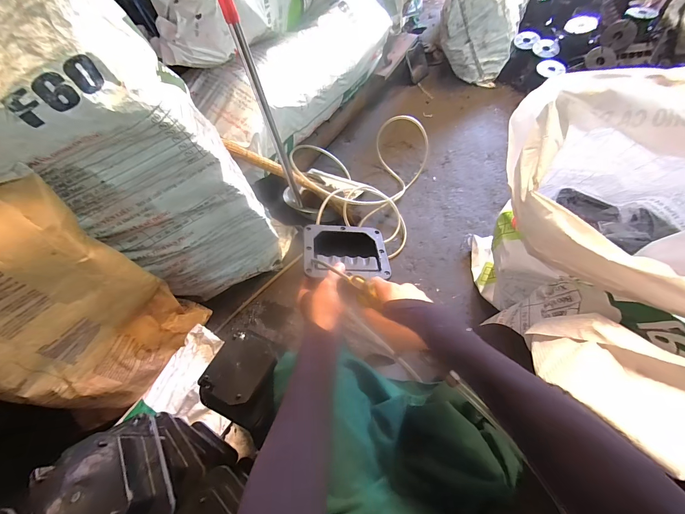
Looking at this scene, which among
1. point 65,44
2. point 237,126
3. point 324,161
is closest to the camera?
point 65,44

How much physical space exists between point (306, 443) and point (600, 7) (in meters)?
2.72

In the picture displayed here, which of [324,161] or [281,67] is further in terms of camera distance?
[324,161]

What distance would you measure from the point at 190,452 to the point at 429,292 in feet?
2.56

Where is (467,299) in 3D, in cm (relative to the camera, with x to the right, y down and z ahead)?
(40.6, 13.8, 99.3)

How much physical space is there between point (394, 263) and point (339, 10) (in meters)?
1.04

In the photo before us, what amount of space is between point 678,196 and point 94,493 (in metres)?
1.13

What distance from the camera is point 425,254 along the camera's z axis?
3.668 feet

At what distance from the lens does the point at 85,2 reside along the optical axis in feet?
1.69

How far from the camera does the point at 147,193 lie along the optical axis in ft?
2.17

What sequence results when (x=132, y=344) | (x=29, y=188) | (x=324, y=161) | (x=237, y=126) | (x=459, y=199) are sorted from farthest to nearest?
(x=324, y=161)
(x=459, y=199)
(x=237, y=126)
(x=132, y=344)
(x=29, y=188)

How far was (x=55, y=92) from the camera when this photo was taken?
0.46 metres

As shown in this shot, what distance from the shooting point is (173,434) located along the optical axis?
53.7 cm

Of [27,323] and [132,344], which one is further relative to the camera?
[132,344]

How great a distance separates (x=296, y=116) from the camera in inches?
42.46

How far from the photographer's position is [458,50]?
64.04 inches

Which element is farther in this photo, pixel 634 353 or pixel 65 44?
pixel 65 44

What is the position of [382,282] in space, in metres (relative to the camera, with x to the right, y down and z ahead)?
(0.051, 0.032, 0.390)

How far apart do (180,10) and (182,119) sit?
409 millimetres

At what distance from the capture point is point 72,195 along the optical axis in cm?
60.3

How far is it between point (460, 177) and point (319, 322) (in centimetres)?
106.7

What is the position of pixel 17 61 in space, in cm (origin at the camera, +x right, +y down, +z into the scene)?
(-46.6, -27.9, 43.7)

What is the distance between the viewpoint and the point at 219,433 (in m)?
0.80
